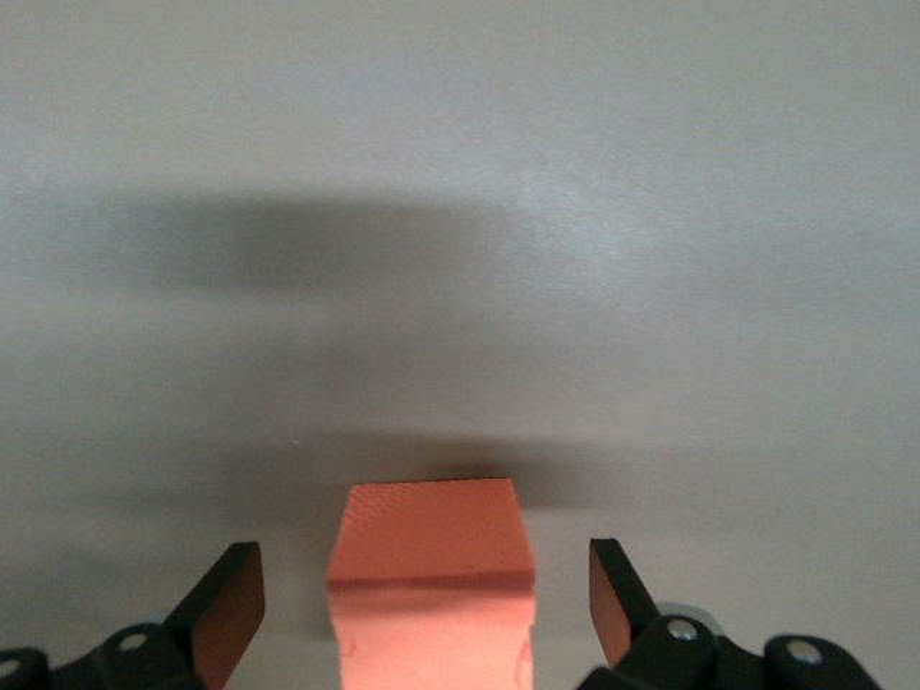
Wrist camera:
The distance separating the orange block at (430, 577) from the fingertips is 0.012 meters.
